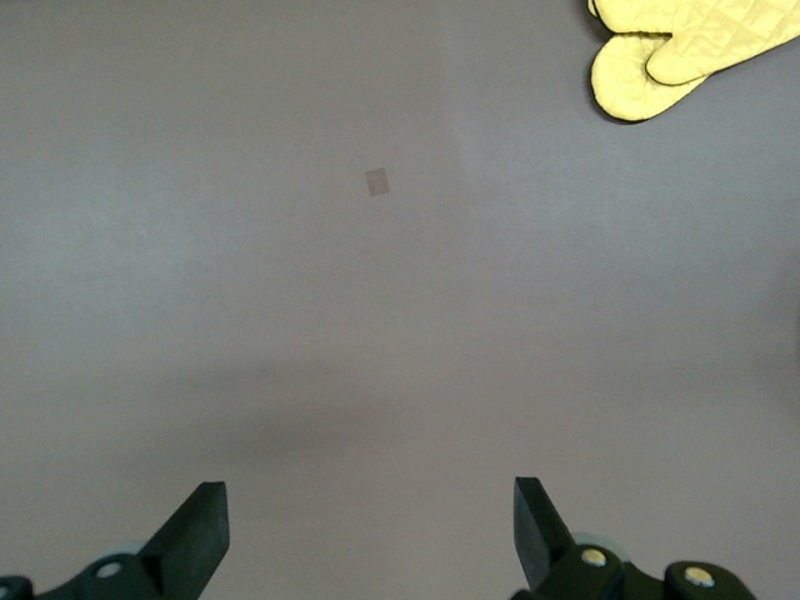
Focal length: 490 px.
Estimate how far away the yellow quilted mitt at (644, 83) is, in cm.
55.1
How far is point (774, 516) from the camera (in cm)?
59.5
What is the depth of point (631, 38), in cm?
54.0
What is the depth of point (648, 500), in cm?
59.9
